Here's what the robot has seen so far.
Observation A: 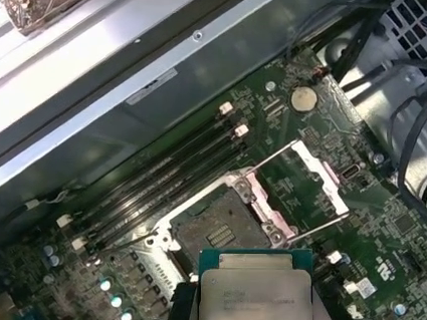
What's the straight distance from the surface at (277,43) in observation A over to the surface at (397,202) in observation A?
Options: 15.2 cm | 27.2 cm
15.2 cm
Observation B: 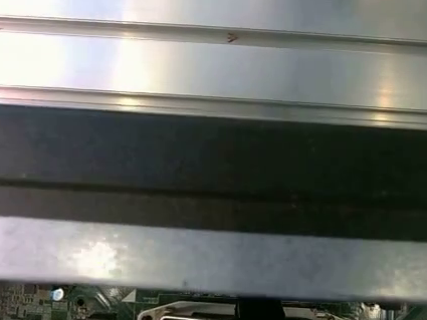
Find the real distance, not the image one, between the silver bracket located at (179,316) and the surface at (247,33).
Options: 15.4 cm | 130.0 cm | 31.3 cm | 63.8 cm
15.4 cm
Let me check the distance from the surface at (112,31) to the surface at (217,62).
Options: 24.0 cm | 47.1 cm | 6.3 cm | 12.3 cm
6.3 cm
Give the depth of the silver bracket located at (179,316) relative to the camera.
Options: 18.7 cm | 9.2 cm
18.7 cm
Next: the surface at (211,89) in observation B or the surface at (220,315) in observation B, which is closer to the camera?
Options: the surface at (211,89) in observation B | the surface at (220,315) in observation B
the surface at (220,315) in observation B
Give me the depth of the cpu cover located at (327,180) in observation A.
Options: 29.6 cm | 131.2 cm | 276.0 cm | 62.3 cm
29.6 cm
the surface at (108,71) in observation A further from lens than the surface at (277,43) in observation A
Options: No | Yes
No
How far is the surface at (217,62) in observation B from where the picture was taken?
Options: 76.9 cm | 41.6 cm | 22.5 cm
22.5 cm
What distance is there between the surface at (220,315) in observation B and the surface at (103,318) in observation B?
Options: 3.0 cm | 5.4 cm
5.4 cm
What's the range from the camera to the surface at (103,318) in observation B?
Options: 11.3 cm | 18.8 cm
18.8 cm
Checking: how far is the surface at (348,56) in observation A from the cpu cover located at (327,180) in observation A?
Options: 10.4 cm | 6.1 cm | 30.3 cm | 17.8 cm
10.4 cm
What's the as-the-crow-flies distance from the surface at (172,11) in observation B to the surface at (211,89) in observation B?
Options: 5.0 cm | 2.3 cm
5.0 cm
